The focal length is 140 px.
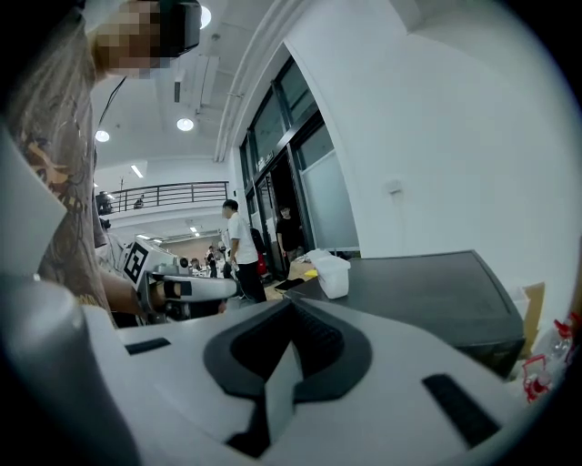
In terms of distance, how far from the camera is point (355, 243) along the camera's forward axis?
1466 millimetres

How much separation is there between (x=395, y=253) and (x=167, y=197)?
230.30 inches

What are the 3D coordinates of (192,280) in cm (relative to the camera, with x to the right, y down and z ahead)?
(-12.2, 6.3, 14.5)

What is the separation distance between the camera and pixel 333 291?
33.0 centimetres

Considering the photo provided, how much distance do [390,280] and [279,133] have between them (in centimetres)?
299.7

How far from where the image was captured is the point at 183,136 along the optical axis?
11.118ft

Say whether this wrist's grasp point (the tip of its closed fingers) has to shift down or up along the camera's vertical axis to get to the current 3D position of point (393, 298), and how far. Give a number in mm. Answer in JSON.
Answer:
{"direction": "down", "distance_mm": 104}

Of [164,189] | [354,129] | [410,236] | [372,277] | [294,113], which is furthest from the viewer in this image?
[164,189]

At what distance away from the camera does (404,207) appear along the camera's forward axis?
75.6cm

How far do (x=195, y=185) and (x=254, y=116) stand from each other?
10.249 ft

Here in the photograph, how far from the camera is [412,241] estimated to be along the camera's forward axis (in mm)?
736

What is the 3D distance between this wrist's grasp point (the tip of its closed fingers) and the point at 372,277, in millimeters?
434

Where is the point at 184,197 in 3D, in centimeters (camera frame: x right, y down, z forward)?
(-369.0, -117.9, 403.2)

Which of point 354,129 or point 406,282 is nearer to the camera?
point 406,282

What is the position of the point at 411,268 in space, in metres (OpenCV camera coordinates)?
(0.420, 0.129, 0.375)

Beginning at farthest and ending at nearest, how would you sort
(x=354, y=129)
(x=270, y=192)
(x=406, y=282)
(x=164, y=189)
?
(x=164, y=189) → (x=270, y=192) → (x=354, y=129) → (x=406, y=282)

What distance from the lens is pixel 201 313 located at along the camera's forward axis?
0.16m

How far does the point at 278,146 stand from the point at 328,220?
1.65 meters

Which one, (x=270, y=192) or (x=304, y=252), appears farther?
(x=270, y=192)

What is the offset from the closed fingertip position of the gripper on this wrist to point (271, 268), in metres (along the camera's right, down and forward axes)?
(-0.444, 0.874, 3.148)

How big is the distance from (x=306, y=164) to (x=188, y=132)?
14.568 feet

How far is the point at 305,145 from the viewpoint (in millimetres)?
1962

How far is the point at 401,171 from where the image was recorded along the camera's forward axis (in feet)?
2.37

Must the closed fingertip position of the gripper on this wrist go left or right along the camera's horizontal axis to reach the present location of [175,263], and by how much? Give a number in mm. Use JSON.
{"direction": "left", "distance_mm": 184}

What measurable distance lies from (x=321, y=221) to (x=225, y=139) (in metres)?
4.53

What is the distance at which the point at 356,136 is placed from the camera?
914 mm

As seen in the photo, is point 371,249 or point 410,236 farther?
point 371,249
